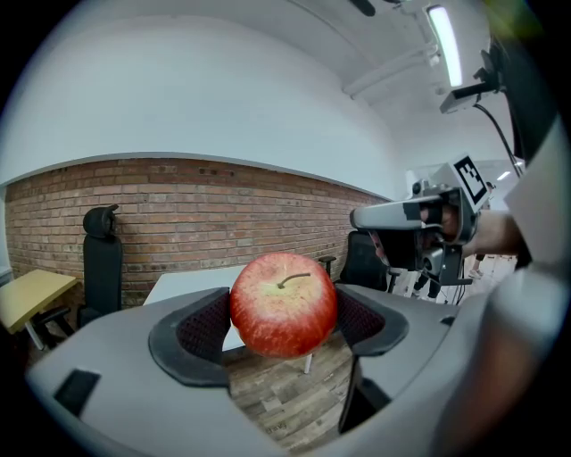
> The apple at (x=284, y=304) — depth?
Depth: 63 mm.
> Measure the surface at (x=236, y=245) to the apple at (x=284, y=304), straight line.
Just about 863 mm.
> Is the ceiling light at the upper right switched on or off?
The ceiling light is switched on.
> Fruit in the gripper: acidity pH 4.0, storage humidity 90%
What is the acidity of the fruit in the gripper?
pH 4.0
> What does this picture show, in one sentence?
A wide-angle view of a gripper holding a red apple in a room with tables, chairs and a brick wall.
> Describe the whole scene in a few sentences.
A gripper holds a red apple between its two dark-padded jaws in the foreground. Behind it is a room with a brick lower wall, a white upper wall, a wood-look floor, tables and black chairs. On the right, a hand is holding another device with a black-and-white square marker near it.
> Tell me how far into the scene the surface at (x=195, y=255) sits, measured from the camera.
Looks like 725 mm.
